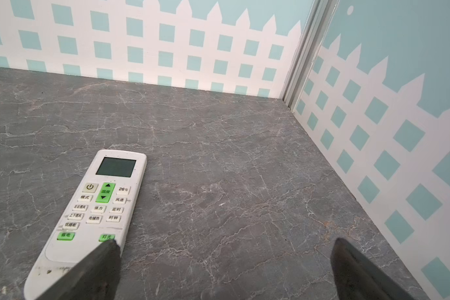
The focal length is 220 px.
(1) Can you tell me the distance from the gripper's fingers to the long white plastic remote control?
Solution: roughly 15.1 centimeters
